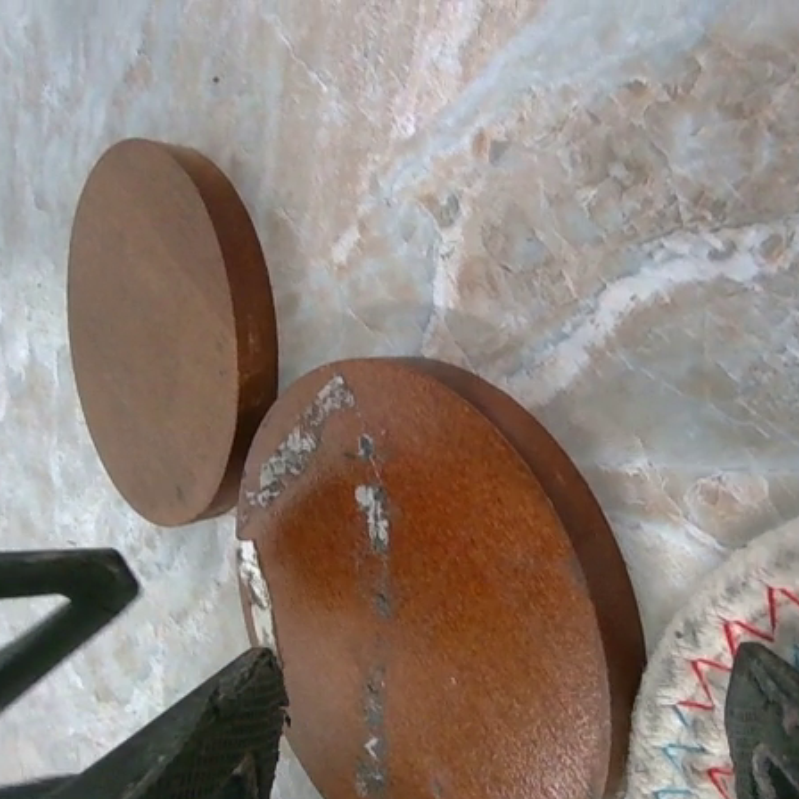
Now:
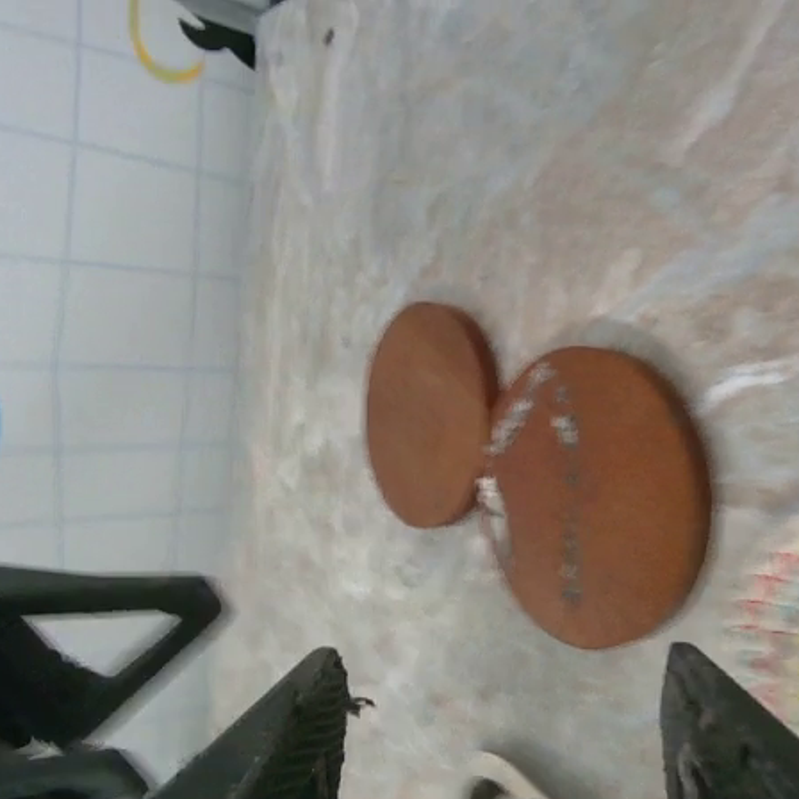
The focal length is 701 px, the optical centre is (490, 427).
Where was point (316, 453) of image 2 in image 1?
[21, 371]
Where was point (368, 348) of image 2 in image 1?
[66, 210]
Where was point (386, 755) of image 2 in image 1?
hidden
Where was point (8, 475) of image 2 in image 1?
out of view
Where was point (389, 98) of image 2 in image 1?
out of view
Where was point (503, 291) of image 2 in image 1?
[246, 106]
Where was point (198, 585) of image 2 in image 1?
moved
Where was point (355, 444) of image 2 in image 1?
[64, 360]
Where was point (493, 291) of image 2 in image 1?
[230, 107]
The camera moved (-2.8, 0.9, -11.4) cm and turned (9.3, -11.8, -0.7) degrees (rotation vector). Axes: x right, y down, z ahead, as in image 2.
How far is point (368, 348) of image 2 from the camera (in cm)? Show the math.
Match in image 1: (66, 210)
Lens distortion: small
Corrected for the turn = (66, 210) rotated by (-9.3, 11.8, 0.7) degrees = (256, 340)
Disparity in x = 256 - 368 = -112 px
Pixels from centre = 256 - 490 = -234 px
Depth = (focal length * move right - pixels from centre * move ahead) / disparity = (701 * (-2.8) - (-234) * (-11.4)) / (-112) = (-1962.8 - 2667.6) / (-112) = -4630.4 / (-112) = 41.3 cm
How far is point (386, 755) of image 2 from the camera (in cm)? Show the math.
Match in image 1: hidden, so can't triangulate
Estimated depth: about 39.0 cm
